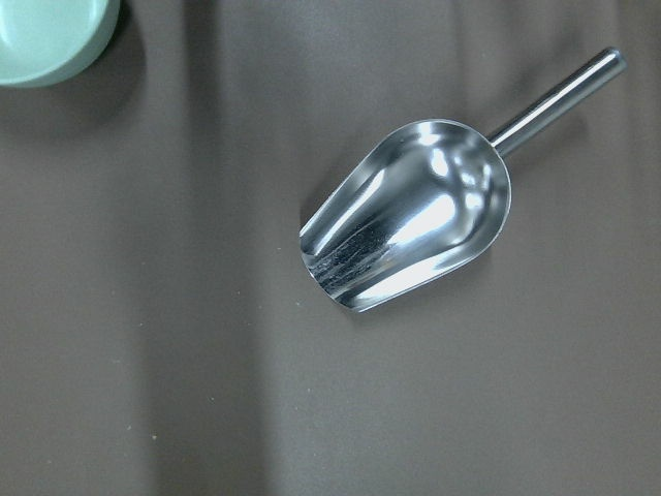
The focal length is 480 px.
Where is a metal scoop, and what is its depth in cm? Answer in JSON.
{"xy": [414, 216], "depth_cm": 32.7}
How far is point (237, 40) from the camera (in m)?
0.35
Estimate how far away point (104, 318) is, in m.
0.35
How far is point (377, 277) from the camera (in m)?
0.34
